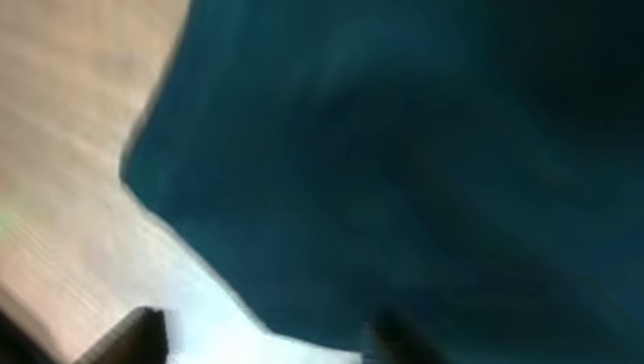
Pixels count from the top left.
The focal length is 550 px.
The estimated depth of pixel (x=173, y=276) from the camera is 24.8 cm.
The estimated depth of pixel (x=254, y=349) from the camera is 24.5 cm.
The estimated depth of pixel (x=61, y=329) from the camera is 30.3 cm.
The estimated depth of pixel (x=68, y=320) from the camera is 29.7 cm.
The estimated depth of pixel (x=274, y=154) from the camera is 19.1 cm.
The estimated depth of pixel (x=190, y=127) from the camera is 20.6 cm.
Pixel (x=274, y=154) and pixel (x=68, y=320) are 18.5 cm apart.
